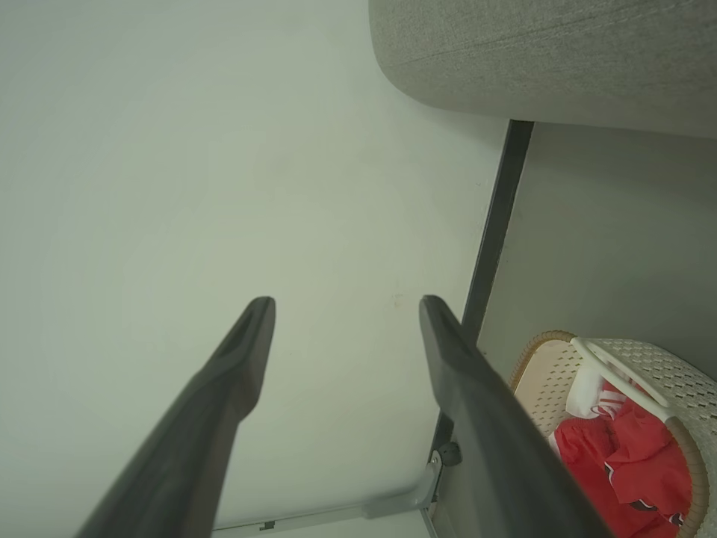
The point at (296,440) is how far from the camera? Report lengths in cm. 82 centimeters.
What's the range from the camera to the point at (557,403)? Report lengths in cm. 49 centimeters.
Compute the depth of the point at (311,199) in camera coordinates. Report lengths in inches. 24 inches.
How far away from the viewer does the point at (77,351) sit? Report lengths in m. 0.61 meters.
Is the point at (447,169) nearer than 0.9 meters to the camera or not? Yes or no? Yes.
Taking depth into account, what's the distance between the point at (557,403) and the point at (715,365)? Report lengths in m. 0.19 meters.
